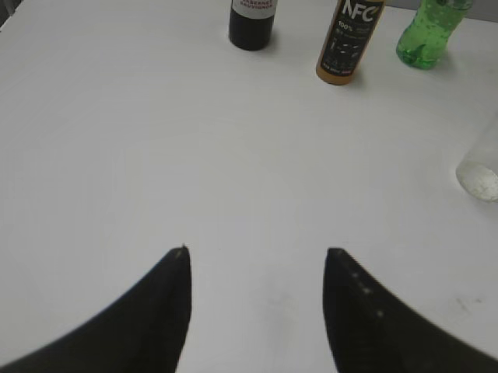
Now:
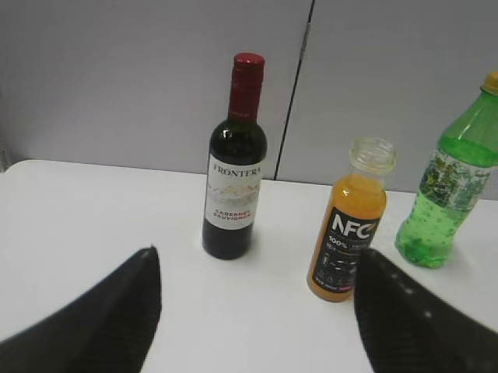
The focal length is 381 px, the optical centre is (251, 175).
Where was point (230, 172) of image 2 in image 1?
out of view
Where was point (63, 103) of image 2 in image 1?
out of view
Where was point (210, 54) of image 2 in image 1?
out of view
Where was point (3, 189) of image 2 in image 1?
out of view
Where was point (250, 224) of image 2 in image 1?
[273, 15]
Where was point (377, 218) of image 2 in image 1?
[381, 2]
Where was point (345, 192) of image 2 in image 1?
out of view
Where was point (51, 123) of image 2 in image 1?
out of view
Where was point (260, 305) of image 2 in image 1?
[276, 82]
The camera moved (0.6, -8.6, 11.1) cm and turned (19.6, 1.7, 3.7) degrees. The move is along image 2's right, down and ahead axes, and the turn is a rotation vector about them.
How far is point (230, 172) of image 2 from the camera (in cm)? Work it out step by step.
Same point in image 1: out of view, so can't triangulate
Depth by eye ≈ 37.9 cm
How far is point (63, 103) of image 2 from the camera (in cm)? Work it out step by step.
Same point in image 1: out of view, so can't triangulate
Depth by eye ≈ 55.8 cm
